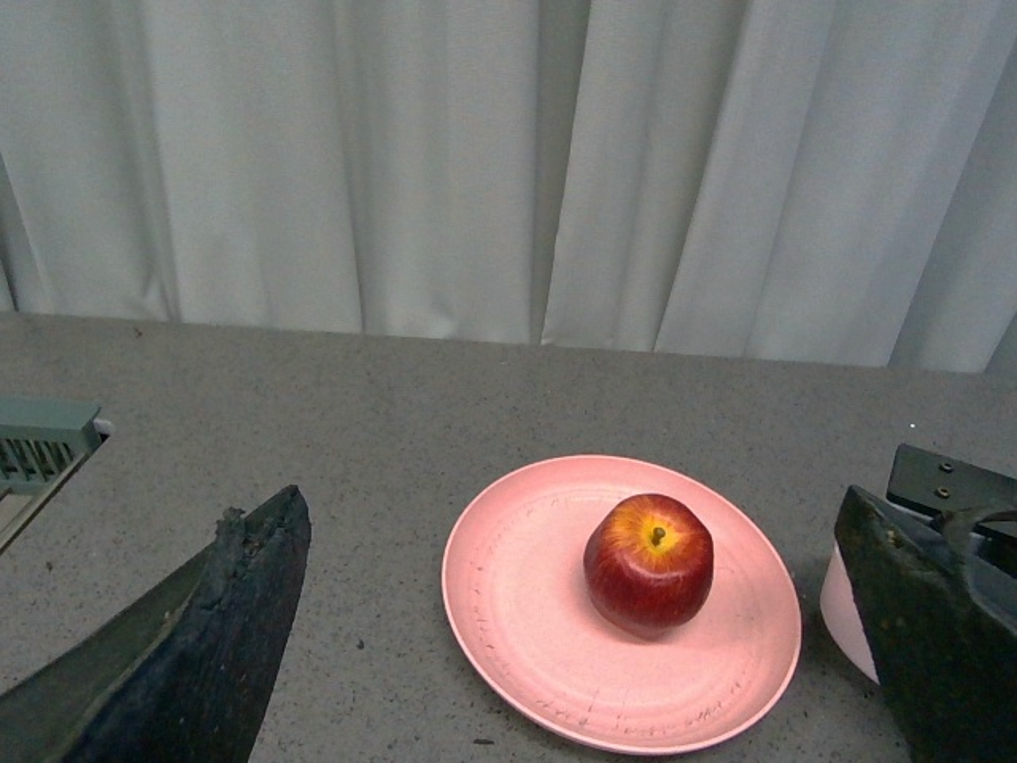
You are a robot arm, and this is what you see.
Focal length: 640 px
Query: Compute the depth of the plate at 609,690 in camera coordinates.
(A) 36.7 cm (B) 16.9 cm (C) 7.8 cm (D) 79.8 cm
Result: A
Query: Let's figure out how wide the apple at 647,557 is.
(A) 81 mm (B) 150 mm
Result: A
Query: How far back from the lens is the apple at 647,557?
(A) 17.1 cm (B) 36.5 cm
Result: B
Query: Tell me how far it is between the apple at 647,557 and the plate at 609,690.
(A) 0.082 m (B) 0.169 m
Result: A
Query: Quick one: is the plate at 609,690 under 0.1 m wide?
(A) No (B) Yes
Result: A
